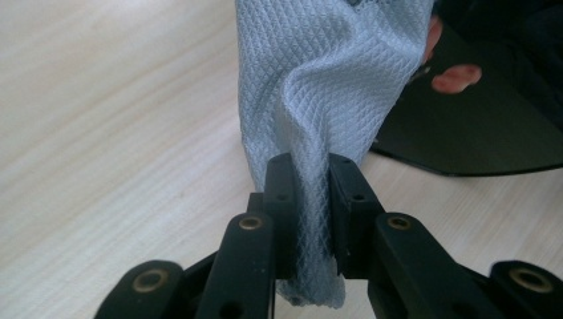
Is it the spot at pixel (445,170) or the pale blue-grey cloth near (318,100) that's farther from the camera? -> the spot at pixel (445,170)
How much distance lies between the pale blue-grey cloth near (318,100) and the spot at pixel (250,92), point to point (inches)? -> 1.0 inches
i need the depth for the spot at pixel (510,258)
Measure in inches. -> 7.8 inches
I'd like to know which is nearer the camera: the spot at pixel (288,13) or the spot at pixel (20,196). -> the spot at pixel (288,13)
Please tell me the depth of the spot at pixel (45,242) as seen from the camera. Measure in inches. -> 6.3 inches
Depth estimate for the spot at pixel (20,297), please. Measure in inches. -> 6.0 inches
